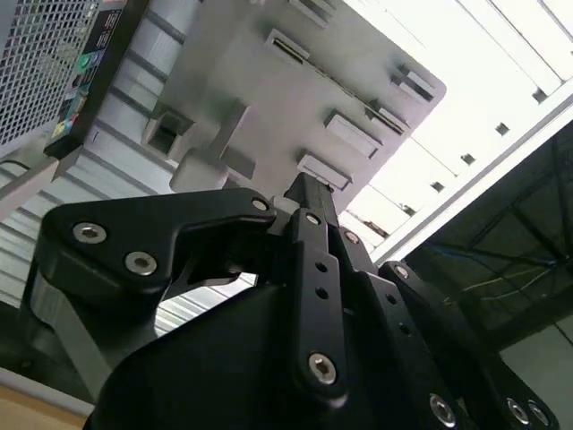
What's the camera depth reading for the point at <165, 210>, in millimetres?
93 millimeters
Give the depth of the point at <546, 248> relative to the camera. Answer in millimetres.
1311 millimeters
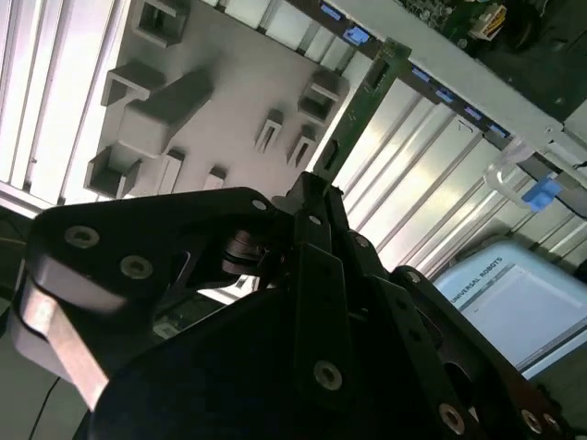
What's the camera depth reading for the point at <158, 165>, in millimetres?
391 millimeters
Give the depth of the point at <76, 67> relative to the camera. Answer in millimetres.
348 millimeters
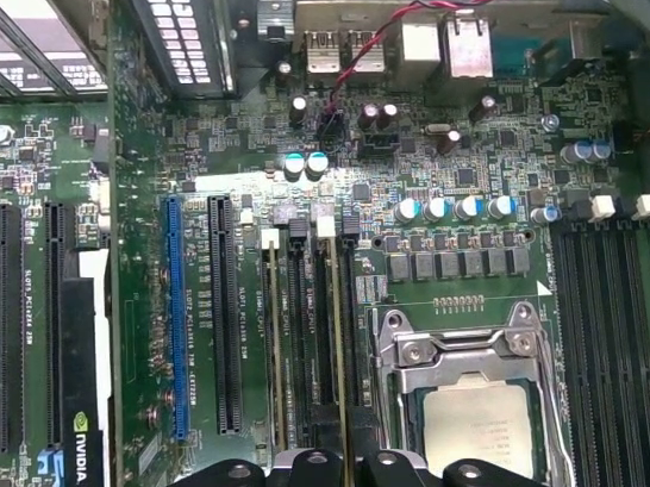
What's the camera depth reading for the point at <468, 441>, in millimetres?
184 millimeters
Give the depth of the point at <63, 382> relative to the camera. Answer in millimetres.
111 millimeters
